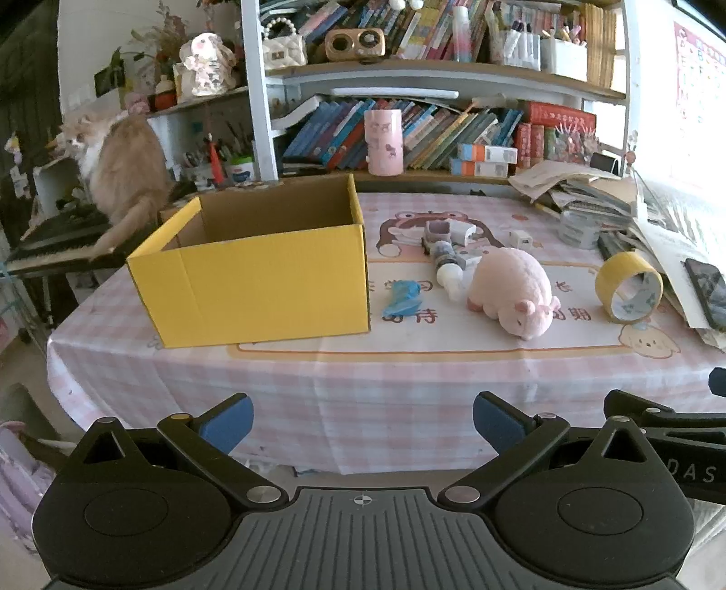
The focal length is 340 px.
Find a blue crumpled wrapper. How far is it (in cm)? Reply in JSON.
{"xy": [402, 300], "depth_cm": 36.3}
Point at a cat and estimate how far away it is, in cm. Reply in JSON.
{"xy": [123, 168], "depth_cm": 67.0}
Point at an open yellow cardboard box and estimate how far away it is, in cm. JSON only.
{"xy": [254, 277], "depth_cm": 30.2}
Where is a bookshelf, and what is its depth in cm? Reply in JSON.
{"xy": [431, 136], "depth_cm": 77.6}
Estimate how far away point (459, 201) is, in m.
0.716
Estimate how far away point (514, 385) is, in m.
0.290
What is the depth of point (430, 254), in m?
0.491
